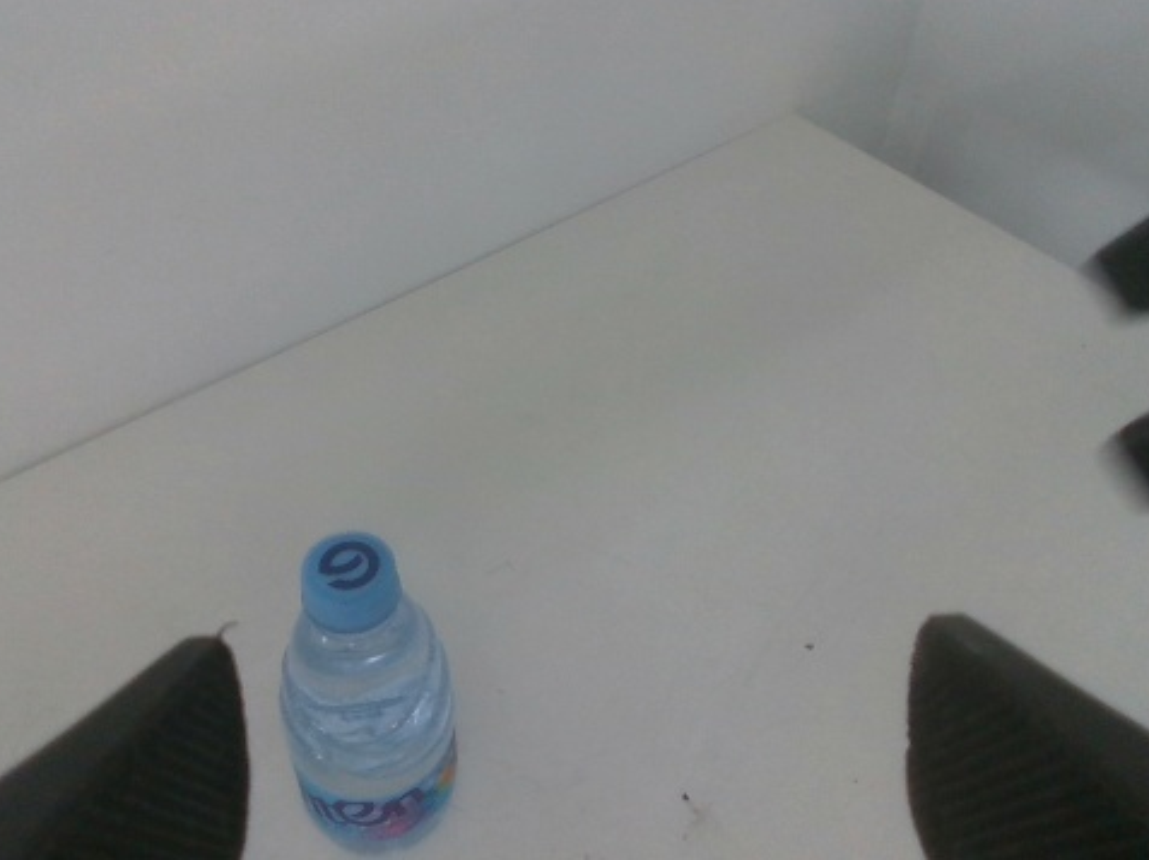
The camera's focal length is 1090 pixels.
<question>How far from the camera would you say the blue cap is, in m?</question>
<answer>roughly 0.355 m</answer>
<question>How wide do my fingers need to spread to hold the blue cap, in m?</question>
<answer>roughly 0.031 m</answer>
